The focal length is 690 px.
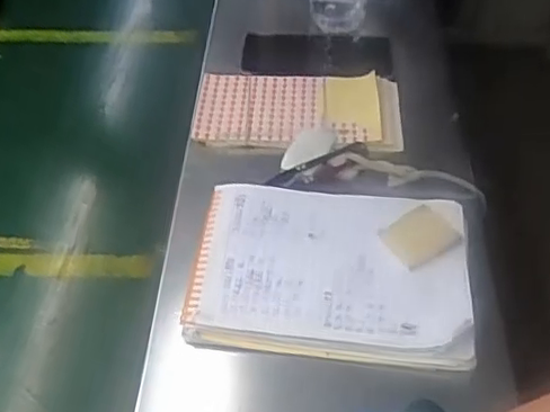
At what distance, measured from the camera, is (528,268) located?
4.729ft

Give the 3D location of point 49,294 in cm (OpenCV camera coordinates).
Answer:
(-18.9, 7.4, 57.1)

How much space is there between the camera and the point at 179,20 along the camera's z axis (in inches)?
34.78

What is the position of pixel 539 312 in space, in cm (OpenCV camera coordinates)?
(53.5, 21.6, 141.3)

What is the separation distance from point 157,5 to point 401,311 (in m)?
0.54

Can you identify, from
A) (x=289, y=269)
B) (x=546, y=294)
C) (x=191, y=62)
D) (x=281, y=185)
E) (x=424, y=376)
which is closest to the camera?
(x=424, y=376)

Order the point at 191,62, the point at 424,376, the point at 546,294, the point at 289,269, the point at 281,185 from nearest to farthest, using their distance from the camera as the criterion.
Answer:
the point at 424,376 < the point at 289,269 < the point at 281,185 < the point at 191,62 < the point at 546,294

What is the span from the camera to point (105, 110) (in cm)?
87.1

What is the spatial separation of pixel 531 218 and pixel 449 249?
996mm

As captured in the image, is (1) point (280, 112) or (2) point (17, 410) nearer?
(2) point (17, 410)

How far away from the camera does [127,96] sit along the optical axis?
86.9 cm

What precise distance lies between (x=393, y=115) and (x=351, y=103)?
4.4 cm

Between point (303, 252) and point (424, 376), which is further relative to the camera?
point (303, 252)

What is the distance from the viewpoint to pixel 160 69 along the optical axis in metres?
0.84

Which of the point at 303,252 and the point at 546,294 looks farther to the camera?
the point at 546,294

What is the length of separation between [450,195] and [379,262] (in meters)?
0.11

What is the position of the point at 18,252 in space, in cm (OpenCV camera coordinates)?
(-22.6, 4.1, 60.0)

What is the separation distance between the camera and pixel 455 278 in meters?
0.53

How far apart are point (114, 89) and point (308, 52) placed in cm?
25.9

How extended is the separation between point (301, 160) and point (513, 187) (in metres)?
0.95

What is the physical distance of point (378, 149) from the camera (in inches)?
24.92

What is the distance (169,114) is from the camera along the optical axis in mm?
887

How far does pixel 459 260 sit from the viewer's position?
0.55 meters
